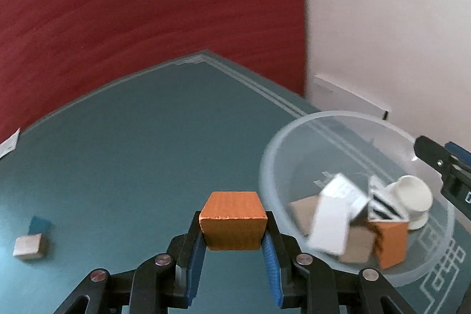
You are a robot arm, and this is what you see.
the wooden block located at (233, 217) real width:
30 millimeters
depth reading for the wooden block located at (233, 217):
97 millimeters
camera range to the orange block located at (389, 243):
138 millimeters
